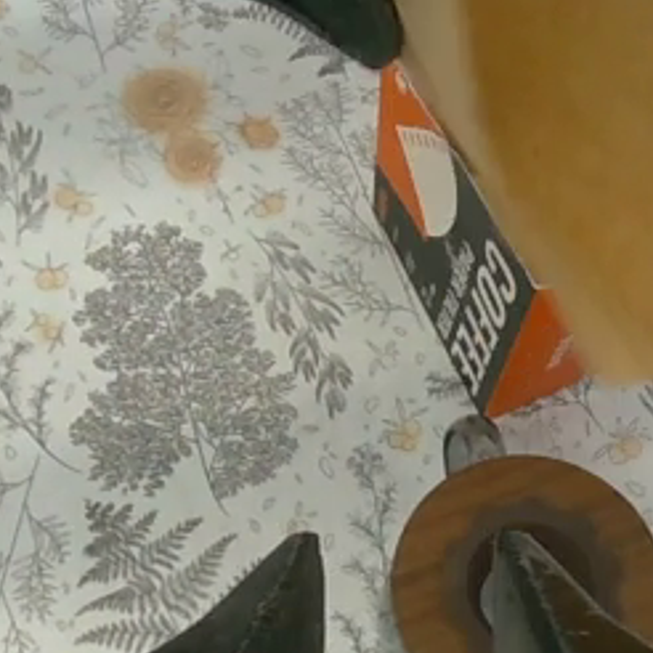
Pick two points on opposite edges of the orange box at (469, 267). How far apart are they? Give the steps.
True span ≈ 15.6 cm
Endpoints: (379, 93), (538, 399)
Apparent span = √((538 - 379)² + (399 - 93)²) = 345 px
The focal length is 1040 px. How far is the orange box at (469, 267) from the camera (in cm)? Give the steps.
Depth = focal length · true span / apparent span = 1040 · 15.6 / 345 = 47.0 cm
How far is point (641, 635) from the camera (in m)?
0.37
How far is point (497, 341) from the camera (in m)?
0.45
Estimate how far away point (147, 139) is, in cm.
55.2
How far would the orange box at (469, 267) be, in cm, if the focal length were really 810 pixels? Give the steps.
Depth = focal length · true span / apparent span = 810 · 15.6 / 345 = 36.6 cm
